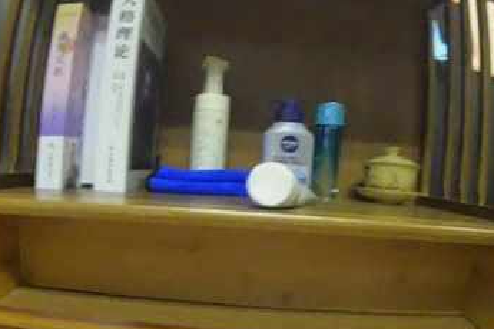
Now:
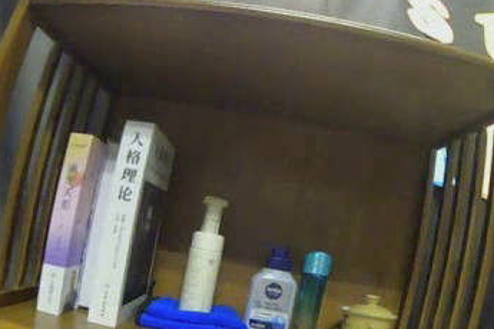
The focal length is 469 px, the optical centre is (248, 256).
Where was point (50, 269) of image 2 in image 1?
[47, 140]
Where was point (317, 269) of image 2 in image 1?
[331, 119]
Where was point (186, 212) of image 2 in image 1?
[184, 84]
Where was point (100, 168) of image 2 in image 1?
[92, 37]
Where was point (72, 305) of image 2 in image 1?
[74, 181]
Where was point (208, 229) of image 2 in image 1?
[211, 91]
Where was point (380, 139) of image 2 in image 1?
[373, 1]
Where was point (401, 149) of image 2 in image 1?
[397, 10]
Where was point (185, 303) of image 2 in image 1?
[196, 166]
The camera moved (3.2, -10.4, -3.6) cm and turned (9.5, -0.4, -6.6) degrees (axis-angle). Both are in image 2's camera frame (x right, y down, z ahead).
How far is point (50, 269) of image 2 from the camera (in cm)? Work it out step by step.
In image 1: (47, 140)
Lens distortion: too large to triangulate
Depth ≈ 51.3 cm
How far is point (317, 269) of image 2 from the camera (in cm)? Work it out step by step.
In image 1: (331, 119)
Lens distortion: too large to triangulate
Depth ≈ 63.2 cm
